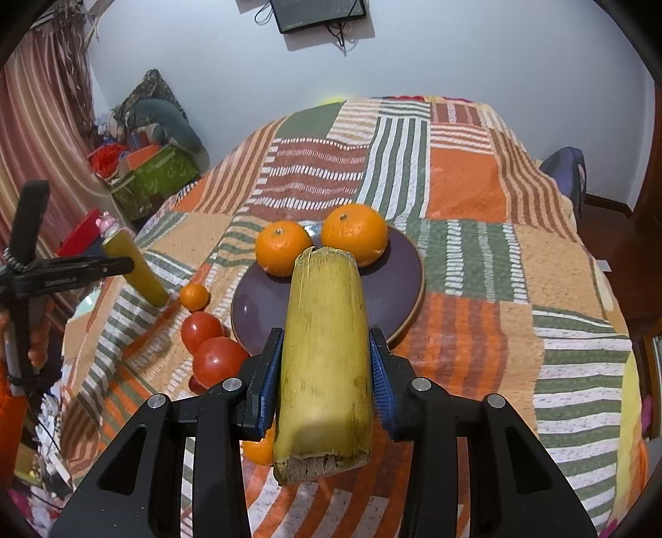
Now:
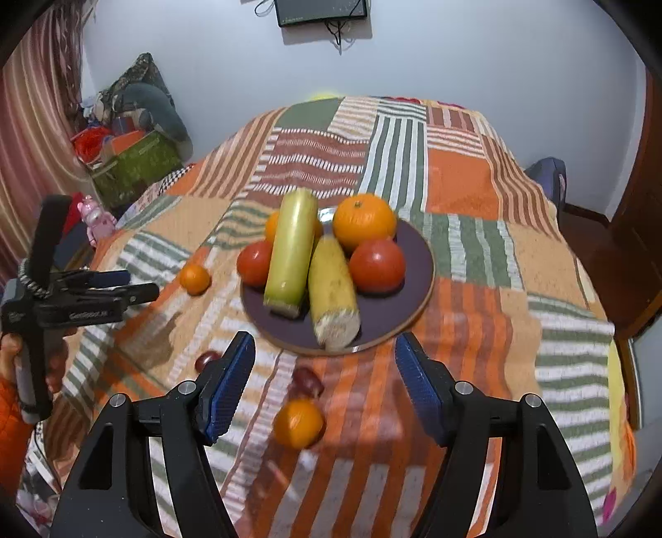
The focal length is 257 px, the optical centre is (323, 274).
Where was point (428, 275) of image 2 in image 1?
[415, 292]
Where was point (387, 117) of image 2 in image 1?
[389, 118]
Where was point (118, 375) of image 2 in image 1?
[123, 386]
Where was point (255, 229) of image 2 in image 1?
[253, 244]
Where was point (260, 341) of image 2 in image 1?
hidden
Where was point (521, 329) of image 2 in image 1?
[520, 351]
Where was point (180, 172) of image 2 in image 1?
[189, 186]
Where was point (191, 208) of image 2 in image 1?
[196, 225]
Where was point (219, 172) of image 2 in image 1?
[223, 187]
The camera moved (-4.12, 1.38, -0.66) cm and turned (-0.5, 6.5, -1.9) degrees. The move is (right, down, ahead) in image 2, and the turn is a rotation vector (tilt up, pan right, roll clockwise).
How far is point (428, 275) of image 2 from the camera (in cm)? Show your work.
Same point in image 1: (415, 292)
Lens distortion: too large to triangulate
Depth by eye ≈ 21.5 cm
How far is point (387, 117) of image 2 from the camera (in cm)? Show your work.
Same point in image 1: (389, 118)
Lens distortion: too large to triangulate
Depth by eye ≈ 45.8 cm
